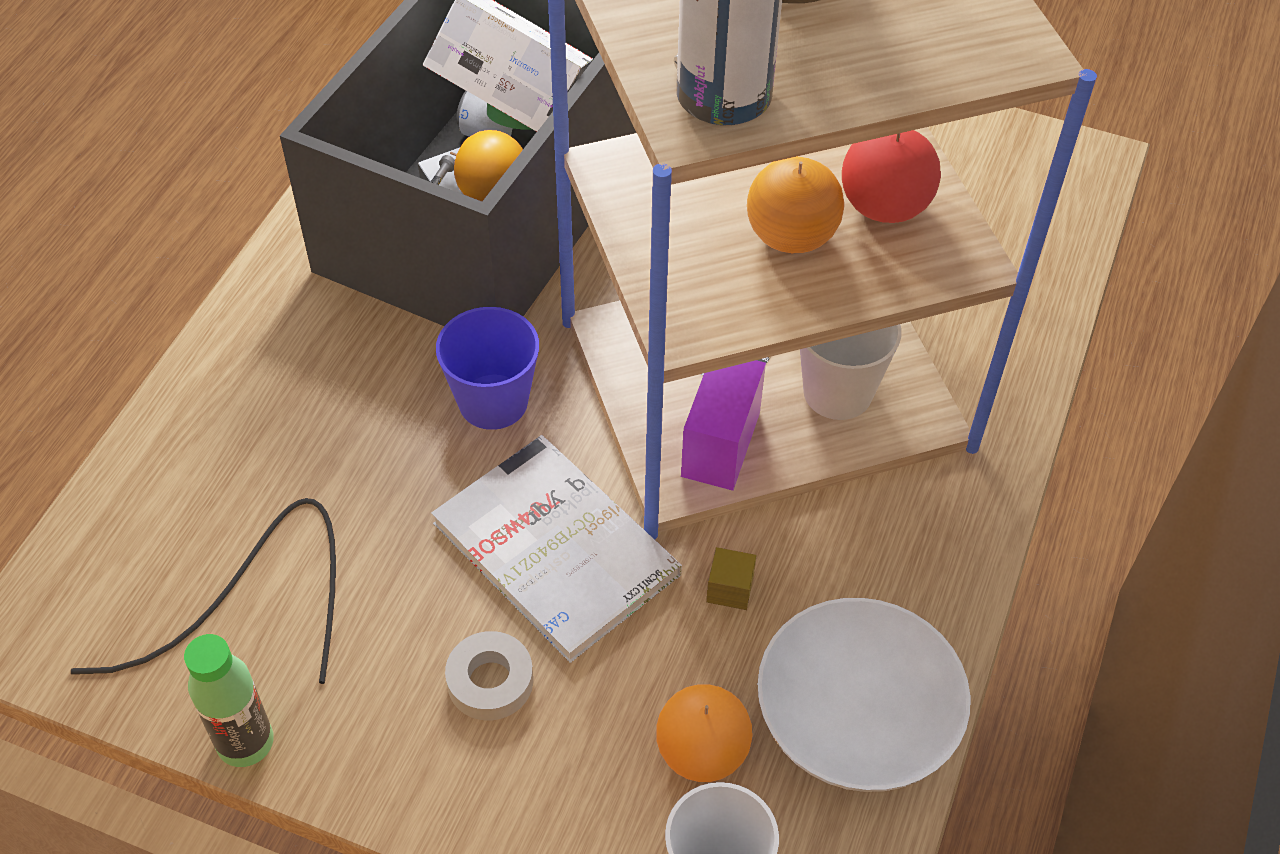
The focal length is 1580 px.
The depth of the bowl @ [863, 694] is 120 centimeters.
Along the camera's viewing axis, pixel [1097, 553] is 221 centimeters out.
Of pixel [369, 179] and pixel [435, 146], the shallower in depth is pixel [369, 179].
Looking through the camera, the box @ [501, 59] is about 137 centimeters away.
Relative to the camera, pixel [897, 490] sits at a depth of 132 centimeters.
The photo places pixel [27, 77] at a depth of 277 centimeters.
